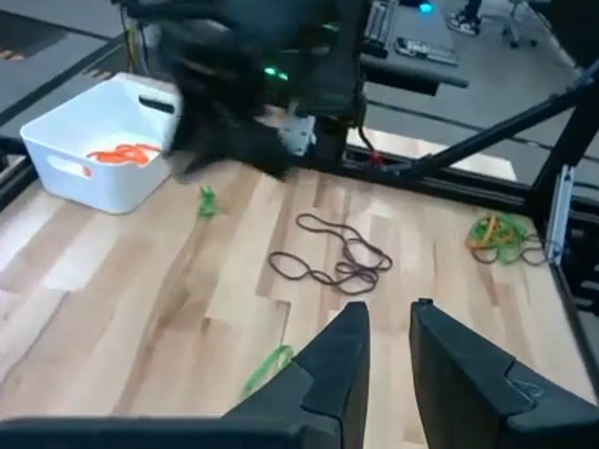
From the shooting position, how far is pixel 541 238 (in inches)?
27.67

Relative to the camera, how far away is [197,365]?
46.3cm

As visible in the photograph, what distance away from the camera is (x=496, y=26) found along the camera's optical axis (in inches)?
192.79

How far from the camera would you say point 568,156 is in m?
0.674

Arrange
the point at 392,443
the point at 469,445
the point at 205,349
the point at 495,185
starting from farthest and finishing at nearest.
the point at 495,185 > the point at 205,349 > the point at 392,443 > the point at 469,445

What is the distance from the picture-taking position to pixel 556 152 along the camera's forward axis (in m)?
0.677

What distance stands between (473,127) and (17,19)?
9.808 ft

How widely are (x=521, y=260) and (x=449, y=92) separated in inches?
118.82

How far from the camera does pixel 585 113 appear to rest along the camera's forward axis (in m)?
0.627

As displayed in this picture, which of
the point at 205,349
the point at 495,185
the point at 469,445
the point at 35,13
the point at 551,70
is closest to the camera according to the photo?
the point at 469,445

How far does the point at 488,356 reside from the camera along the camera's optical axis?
73mm

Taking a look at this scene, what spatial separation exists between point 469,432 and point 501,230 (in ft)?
2.241

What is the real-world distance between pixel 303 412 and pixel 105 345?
460 millimetres

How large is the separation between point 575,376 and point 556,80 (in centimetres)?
427.2

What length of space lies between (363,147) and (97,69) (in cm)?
251.2

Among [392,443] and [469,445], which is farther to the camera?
[392,443]

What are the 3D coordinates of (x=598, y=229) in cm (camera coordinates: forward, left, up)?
(73.7, -50.9, -0.8)

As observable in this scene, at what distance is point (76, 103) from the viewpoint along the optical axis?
658mm

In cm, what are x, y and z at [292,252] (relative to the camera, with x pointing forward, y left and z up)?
(60.5, 0.8, -3.6)

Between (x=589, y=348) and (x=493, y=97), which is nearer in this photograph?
(x=589, y=348)

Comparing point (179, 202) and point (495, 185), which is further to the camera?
point (495, 185)

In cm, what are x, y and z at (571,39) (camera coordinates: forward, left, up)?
(429.2, -264.5, 181.1)

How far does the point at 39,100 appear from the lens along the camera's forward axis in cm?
246.4
